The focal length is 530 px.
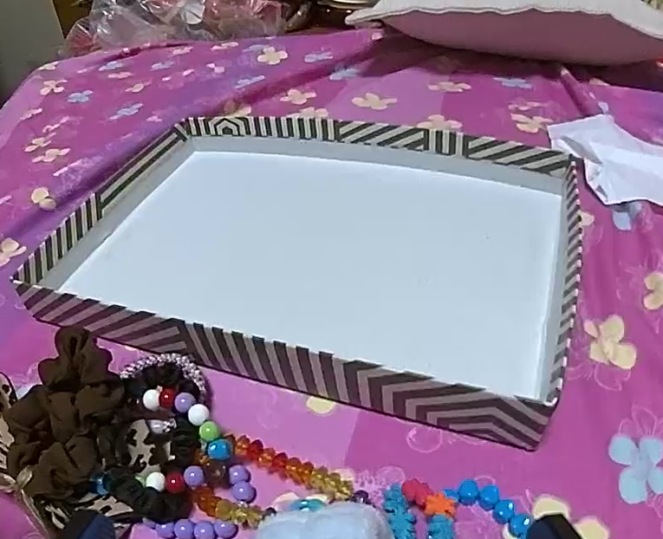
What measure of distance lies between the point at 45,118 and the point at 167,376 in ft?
1.915

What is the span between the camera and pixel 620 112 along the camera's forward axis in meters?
0.484

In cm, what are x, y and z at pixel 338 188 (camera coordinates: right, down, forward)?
(0.5, -6.1, 39.7)

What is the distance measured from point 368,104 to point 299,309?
29.6cm

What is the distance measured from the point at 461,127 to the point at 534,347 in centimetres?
27.2

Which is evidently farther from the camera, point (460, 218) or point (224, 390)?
point (460, 218)

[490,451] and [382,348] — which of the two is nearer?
[490,451]

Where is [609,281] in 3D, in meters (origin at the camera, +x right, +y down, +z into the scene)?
(0.173, 0.001, 0.300)

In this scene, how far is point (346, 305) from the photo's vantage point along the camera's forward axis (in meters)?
0.303

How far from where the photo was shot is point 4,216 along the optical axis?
43.0 centimetres

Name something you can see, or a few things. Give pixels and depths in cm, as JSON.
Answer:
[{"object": "pale pillow", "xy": [523, 15], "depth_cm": 50.1}, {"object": "folded white paper", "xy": [635, 166], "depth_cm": 37.1}, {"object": "shallow striped box", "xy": [341, 374], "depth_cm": 23.1}]

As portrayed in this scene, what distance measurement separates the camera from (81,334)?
21.4 cm

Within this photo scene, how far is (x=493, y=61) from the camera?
0.612m

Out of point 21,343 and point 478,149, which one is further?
point 478,149

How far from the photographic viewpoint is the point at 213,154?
46.8 cm

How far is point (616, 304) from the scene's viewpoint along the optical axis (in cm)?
28.4

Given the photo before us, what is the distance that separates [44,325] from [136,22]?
2.395ft

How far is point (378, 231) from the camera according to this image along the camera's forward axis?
352mm
